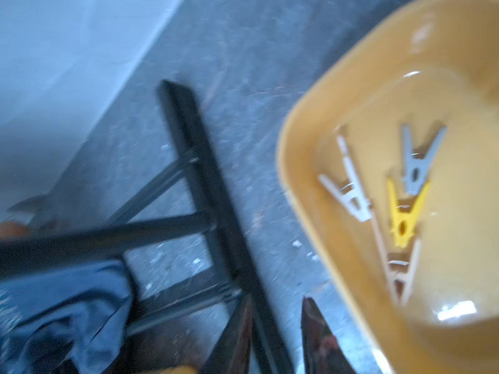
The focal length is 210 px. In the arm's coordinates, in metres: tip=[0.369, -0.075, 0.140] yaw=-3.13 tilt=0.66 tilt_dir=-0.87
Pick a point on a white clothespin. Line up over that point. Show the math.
White clothespin: at (355, 201)
Where the gripper would land: (280, 306)
Gap right in the picture ≈ 0.018 m
Gap up in the picture ≈ 0.042 m
Picture right, in the arm's axes = (cos(yaw), sin(yaw)) = (cos(-3.13), sin(-3.13)) = (-1.000, -0.012)
Picture up, in the arm's axes = (-sin(yaw), cos(yaw)) = (0.012, -1.000)
Move = gap right × picture right + gap up × picture up = 0.018 × (-1.000, -0.012) + 0.042 × (0.012, -1.000) = (-0.017, -0.042) m
Target = tip + move = (0.369, -0.075) + (-0.017, -0.042) = (0.352, -0.117) m
Length of the move = √((-0.017)² + (-0.042)²) = 0.045 m
Lined up before the move (within 0.02 m)? 0.045 ≥ 0.02, so no
